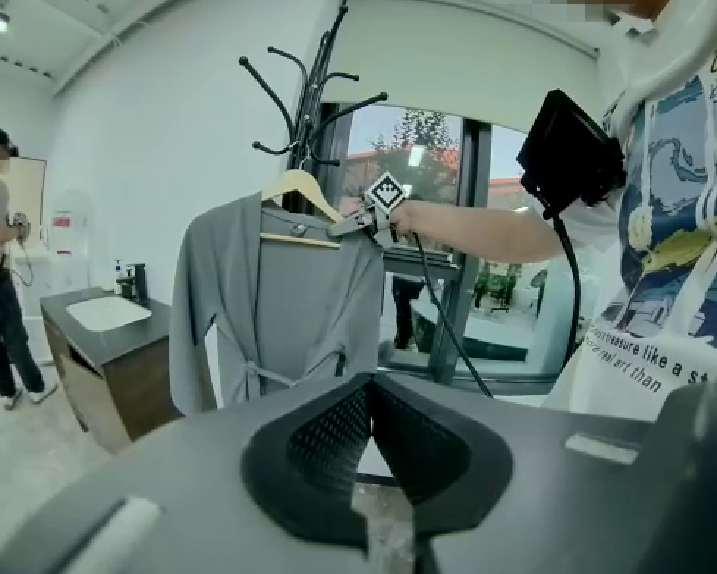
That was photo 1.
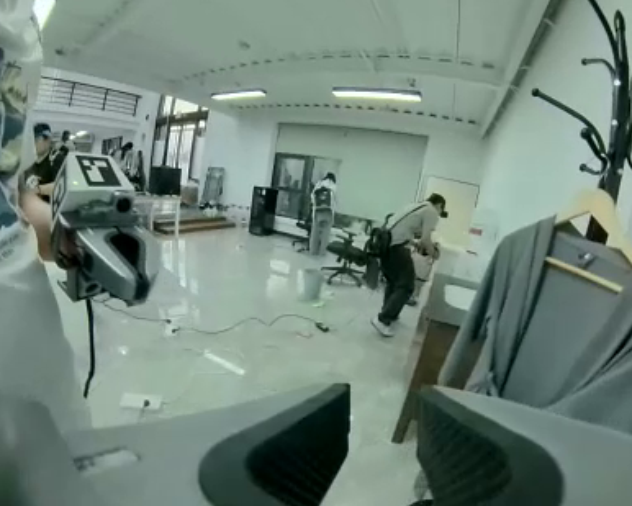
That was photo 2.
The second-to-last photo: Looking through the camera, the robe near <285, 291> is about 49.9 cm away.
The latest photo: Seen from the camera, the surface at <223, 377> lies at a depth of 146.0 cm.
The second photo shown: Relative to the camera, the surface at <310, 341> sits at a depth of 194.4 cm.
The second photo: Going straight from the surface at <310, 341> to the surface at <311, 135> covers 415.3 cm.
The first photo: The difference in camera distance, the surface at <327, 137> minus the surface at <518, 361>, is -20.4 cm.
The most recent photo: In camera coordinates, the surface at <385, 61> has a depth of 249.2 cm.
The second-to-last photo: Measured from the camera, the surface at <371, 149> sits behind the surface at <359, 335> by 36.9 cm.
